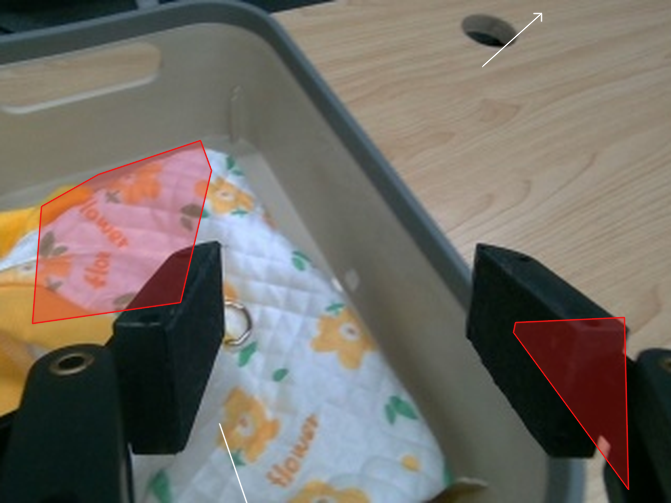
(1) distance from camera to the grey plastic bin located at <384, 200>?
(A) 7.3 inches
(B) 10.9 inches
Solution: (A) 7.3 inches
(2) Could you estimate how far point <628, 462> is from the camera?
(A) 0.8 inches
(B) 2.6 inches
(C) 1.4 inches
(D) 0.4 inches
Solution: (B) 2.6 inches
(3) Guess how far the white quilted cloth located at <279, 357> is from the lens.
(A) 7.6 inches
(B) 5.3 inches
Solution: (A) 7.6 inches
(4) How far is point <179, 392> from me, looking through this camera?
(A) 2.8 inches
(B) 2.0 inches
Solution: (A) 2.8 inches
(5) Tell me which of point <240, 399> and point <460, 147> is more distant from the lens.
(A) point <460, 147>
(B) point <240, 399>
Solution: (A) point <460, 147>
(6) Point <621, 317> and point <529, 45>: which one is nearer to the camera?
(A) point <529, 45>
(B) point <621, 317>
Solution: (B) point <621, 317>
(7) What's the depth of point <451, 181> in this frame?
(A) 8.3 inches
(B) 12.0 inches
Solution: (B) 12.0 inches
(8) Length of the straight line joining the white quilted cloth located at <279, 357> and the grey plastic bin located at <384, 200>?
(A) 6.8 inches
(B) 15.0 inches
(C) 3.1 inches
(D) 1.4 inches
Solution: (C) 3.1 inches
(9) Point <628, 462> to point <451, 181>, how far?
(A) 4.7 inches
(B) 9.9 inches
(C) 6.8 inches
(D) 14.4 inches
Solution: (B) 9.9 inches
